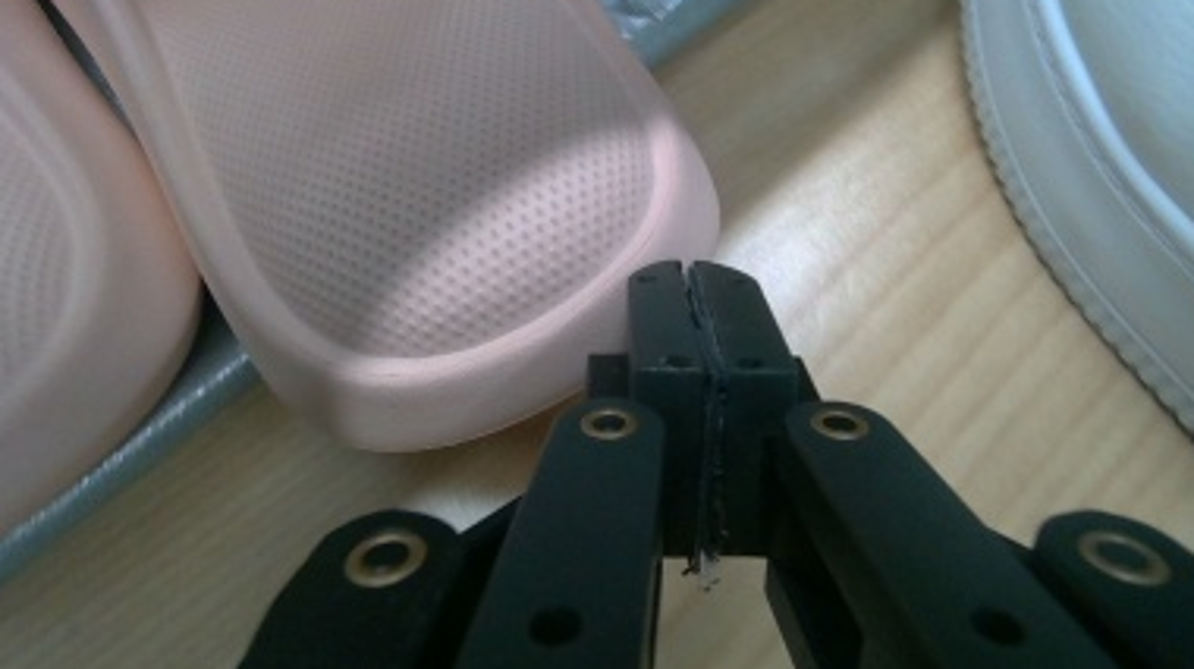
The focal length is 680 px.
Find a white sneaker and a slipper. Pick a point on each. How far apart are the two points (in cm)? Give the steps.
White sneaker: pixel (1139, 51), depth ~ 12.2 cm
Slipper: pixel (425, 158), depth ~ 11.2 cm
Difference across the image ~ 12.7 cm
Depth difference = 12.2 - 11.2 = 1.0 cm
Distance = sqrt(difference across the image**2 + depth difference**2) = sqrt(12.7**2 + 1.0**2) = 12.7 cm
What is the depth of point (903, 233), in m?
0.15
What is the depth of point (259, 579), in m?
0.12
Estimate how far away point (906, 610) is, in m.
0.05
